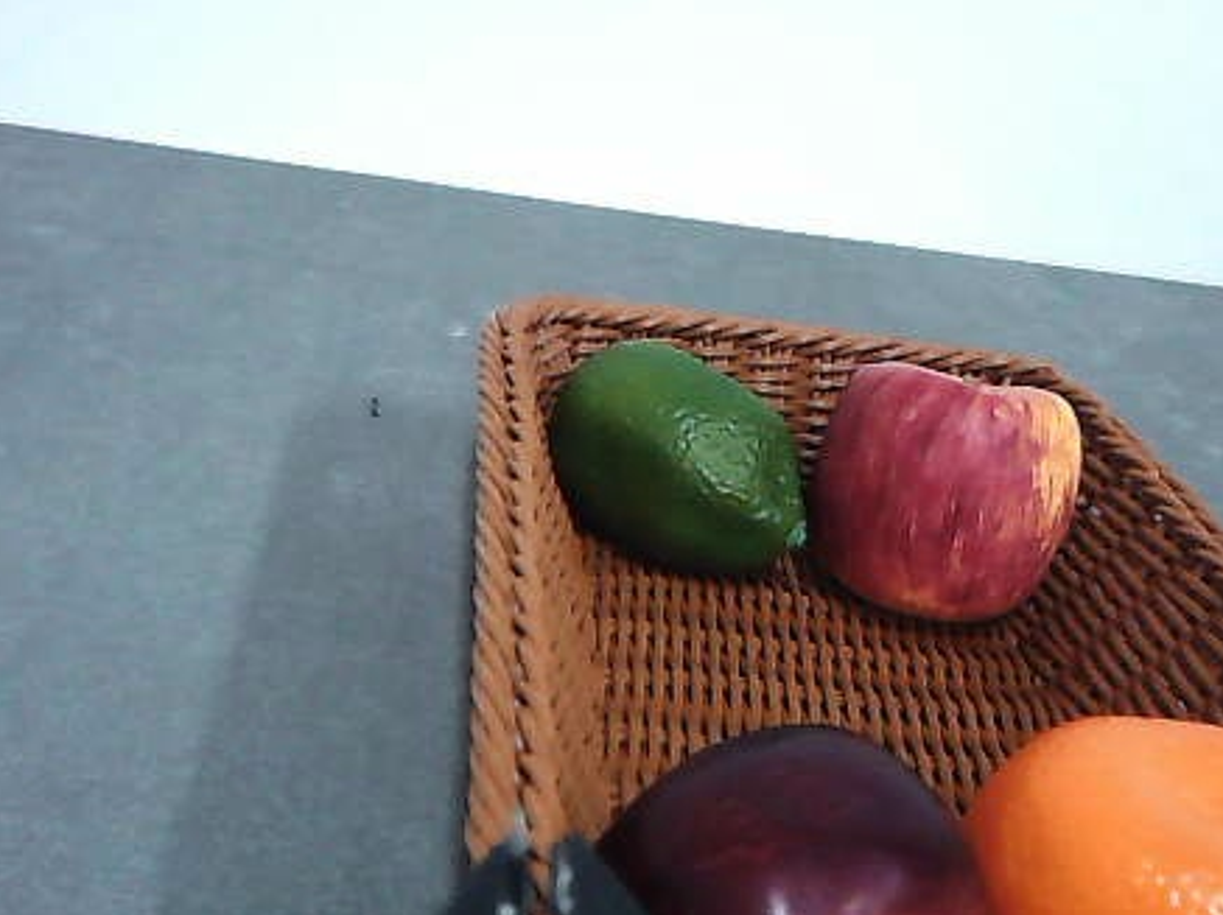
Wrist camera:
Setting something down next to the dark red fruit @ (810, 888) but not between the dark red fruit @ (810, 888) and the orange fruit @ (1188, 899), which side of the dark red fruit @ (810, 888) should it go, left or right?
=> left
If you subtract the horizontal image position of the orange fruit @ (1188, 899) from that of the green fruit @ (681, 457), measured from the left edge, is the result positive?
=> no
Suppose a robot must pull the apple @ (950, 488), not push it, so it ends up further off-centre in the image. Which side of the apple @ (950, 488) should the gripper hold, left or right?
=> right
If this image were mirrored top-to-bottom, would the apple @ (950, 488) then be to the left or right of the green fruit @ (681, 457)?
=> right
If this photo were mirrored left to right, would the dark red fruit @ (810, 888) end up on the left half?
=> yes
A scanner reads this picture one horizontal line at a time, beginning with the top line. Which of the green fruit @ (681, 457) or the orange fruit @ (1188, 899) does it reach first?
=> the green fruit
